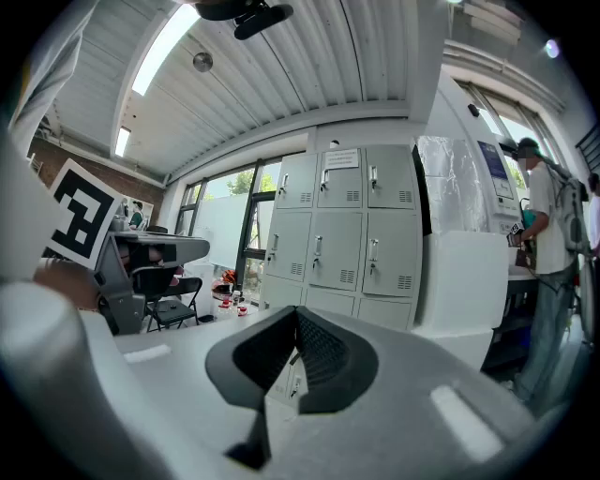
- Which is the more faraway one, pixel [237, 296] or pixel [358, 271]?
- It's pixel [237, 296].
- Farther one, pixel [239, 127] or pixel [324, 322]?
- The farther one is pixel [239, 127].
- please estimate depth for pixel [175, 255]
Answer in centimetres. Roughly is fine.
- 12 centimeters, roughly.
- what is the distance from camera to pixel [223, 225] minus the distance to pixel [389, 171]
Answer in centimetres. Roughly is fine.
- 154 centimeters behind.
